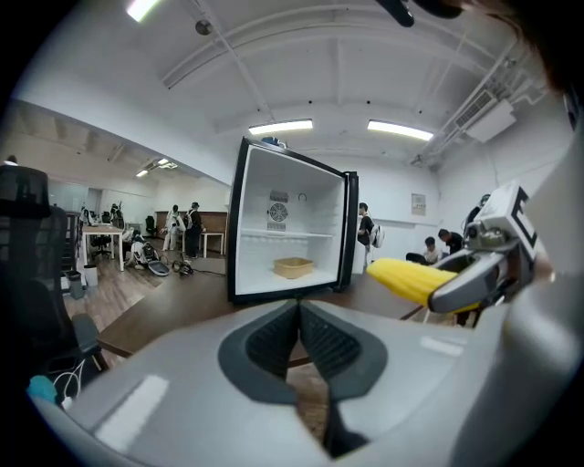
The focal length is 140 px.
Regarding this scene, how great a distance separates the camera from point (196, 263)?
0.723 metres

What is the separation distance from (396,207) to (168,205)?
727.7 centimetres

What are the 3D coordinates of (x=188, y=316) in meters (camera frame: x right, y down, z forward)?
(-0.275, 0.219, 0.270)

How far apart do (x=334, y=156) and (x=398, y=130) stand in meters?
2.085

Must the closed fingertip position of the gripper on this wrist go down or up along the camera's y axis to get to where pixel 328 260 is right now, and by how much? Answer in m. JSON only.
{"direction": "down", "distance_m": 0.069}

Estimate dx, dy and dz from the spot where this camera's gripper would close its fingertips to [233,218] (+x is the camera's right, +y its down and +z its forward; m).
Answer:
(-0.172, -0.091, 0.237)

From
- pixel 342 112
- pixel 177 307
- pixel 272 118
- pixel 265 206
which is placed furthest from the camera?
pixel 272 118

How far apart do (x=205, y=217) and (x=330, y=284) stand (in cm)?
476.9

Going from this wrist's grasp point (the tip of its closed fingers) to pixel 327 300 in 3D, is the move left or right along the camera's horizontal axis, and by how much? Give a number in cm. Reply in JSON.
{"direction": "right", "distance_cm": 10.8}

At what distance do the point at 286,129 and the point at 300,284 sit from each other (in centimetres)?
291.3

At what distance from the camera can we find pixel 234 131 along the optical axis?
3025 millimetres

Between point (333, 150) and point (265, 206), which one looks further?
point (333, 150)

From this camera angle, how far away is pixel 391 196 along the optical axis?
334.3cm

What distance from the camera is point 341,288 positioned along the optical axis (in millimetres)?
524

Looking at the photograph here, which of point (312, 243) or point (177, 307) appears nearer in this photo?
point (177, 307)

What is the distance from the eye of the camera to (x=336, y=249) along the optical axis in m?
0.552

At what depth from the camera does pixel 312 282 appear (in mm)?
502

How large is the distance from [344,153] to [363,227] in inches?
92.64

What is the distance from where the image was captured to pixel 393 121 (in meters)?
2.079

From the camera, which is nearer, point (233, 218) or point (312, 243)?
point (233, 218)

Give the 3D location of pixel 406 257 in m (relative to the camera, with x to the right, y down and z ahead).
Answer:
(2.297, 0.521, 2.353)

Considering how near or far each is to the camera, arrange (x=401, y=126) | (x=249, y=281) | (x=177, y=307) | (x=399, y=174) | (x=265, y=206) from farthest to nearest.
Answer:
(x=399, y=174) > (x=401, y=126) > (x=265, y=206) > (x=249, y=281) > (x=177, y=307)

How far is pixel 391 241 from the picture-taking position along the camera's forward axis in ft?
11.004

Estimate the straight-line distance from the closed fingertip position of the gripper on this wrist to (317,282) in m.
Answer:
0.424

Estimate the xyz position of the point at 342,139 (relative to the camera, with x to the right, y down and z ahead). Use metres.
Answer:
(1.223, -2.392, 3.020)

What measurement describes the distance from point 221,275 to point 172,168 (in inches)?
221.81

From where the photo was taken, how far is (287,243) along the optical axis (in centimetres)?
66.9
